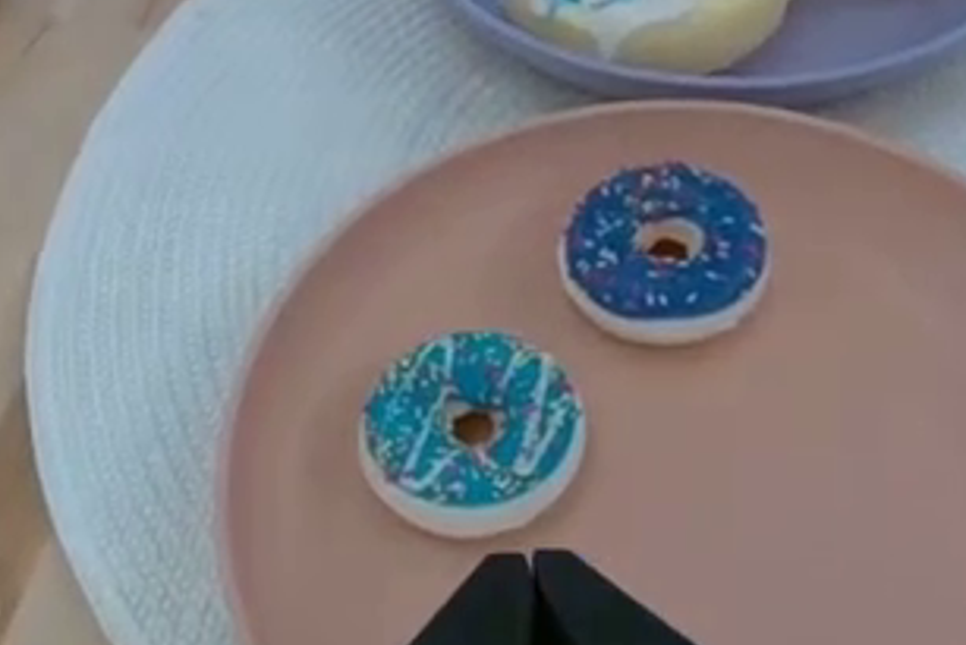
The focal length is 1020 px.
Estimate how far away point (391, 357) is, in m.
0.240
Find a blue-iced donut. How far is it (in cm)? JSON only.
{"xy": [473, 435], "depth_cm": 22.1}
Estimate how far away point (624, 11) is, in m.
0.264
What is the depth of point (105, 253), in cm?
27.6
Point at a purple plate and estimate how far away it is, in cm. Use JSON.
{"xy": [870, 23], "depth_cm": 29.4}
